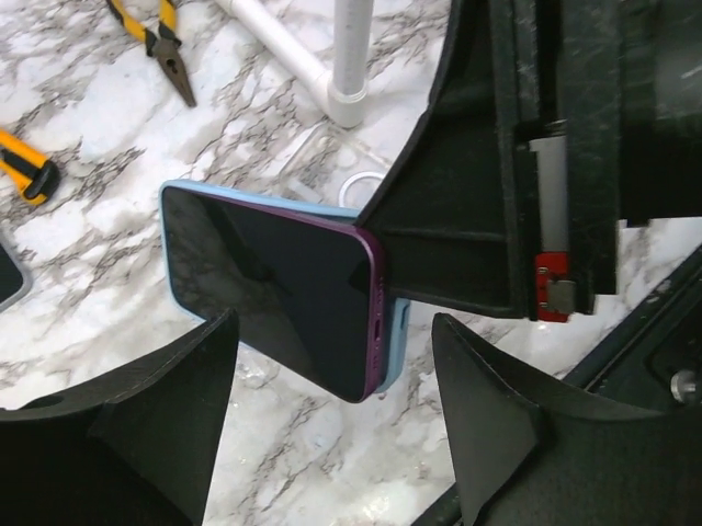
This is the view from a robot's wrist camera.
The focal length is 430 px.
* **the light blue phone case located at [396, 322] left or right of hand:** Right
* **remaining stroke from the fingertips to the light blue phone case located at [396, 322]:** 1 centimetre
